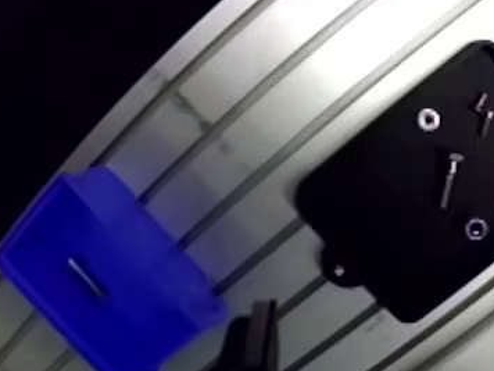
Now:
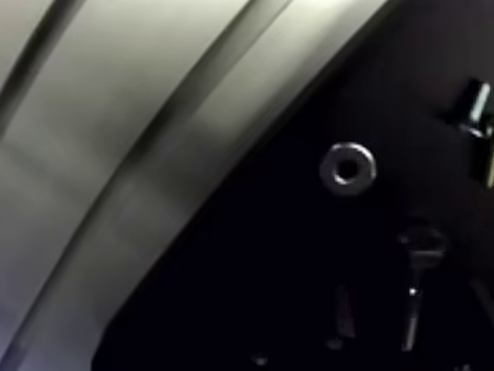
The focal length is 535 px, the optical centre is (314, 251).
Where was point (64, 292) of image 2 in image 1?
[285, 159]
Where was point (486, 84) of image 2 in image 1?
[485, 93]
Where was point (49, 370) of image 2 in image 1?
[256, 205]
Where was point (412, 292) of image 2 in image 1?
[448, 177]
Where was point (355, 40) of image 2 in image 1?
[438, 69]
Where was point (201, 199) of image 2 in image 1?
[365, 124]
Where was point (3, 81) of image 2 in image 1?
[289, 55]
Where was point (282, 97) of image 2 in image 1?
[405, 88]
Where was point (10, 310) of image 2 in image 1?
[249, 165]
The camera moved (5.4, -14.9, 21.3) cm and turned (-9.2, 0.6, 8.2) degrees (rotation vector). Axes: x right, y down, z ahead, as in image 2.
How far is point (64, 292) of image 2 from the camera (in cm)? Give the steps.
Match in image 1: (285, 159)
Lens distortion: too large to triangulate
Depth by eye ~ 18.7 cm
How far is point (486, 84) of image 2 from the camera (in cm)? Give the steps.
Match in image 1: (485, 93)
Lens distortion: too large to triangulate
Depth by eye ~ 14.9 cm
